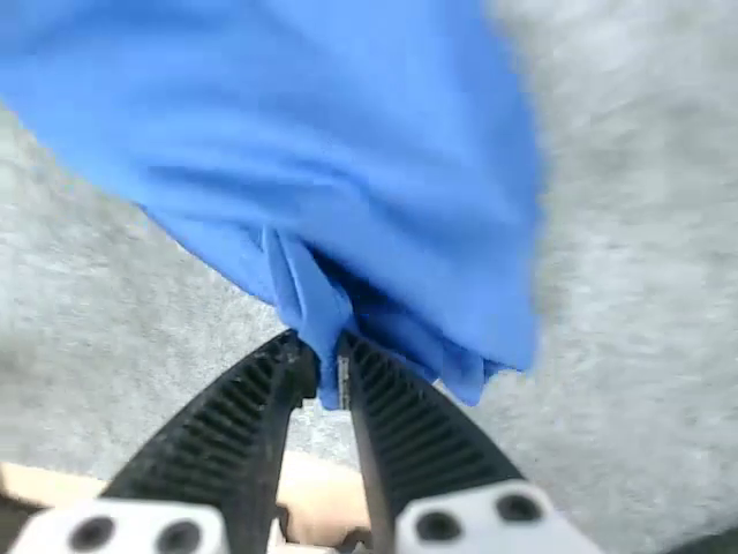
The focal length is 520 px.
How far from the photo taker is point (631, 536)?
27.7cm

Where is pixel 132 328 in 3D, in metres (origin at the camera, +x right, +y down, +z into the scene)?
(-0.103, 0.027, 0.236)

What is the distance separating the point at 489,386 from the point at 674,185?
0.112 m

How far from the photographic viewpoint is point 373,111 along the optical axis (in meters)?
0.176

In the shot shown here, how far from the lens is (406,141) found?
178 millimetres

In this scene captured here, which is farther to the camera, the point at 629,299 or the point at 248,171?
the point at 629,299

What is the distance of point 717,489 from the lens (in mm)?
263

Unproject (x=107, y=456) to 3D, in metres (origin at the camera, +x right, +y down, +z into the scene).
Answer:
(-0.131, 0.096, 0.270)

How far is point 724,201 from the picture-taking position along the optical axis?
20.0 cm

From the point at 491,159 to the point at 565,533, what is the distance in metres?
0.133

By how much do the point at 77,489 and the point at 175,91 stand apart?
226mm

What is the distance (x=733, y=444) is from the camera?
251mm

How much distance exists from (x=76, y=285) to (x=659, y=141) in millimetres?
241

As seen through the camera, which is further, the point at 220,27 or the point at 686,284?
the point at 686,284

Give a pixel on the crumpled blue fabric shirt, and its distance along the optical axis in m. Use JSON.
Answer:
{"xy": [345, 149], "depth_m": 0.175}

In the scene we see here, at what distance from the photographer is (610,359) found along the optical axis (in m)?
0.232

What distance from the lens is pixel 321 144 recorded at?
17.3 centimetres

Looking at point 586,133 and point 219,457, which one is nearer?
point 219,457
